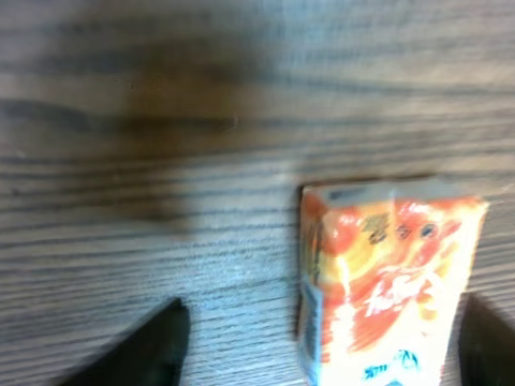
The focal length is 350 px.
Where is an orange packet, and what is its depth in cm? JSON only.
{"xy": [388, 231], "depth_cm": 10.2}
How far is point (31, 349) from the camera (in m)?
0.115
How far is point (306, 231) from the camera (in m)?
0.111
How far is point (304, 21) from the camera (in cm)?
9.8
